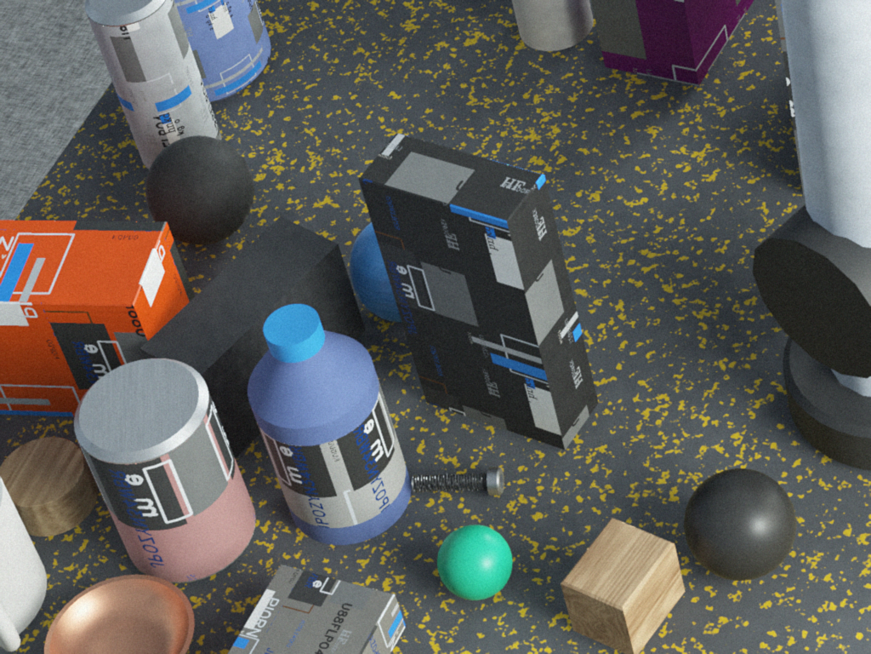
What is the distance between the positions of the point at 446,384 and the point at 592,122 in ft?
0.81

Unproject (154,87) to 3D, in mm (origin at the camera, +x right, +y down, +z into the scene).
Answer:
(-173, -147, 1680)

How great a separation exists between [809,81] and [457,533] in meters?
0.31

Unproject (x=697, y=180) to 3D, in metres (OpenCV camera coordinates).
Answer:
(0.158, -0.088, 1.640)

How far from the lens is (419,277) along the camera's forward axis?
1.47 meters

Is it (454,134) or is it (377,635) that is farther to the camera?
(454,134)

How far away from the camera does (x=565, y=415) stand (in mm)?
1501

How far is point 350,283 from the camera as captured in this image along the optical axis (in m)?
1.58

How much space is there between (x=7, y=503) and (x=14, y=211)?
1594 millimetres

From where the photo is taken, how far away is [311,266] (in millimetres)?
1550

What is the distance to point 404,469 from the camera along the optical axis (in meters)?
1.50

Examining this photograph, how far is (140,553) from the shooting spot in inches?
58.61

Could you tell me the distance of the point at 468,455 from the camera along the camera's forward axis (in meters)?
1.52

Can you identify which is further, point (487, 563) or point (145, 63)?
point (145, 63)

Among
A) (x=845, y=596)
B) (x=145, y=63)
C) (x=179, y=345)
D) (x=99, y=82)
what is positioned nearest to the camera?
(x=845, y=596)

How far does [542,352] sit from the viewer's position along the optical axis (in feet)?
4.78

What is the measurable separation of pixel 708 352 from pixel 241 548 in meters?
0.28
